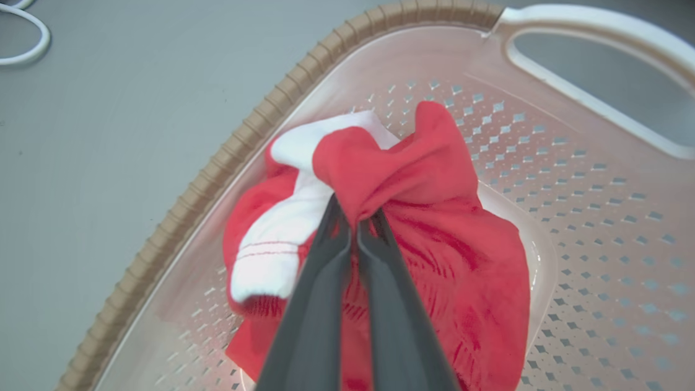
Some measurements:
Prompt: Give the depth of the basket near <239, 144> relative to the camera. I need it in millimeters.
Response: 131

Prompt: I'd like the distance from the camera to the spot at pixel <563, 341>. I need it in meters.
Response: 0.188

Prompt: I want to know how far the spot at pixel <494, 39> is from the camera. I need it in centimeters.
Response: 12.3

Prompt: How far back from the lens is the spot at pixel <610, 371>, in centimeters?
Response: 15.2

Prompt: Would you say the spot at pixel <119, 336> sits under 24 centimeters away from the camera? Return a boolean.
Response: True

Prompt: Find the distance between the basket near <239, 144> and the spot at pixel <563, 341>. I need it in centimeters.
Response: 22.6

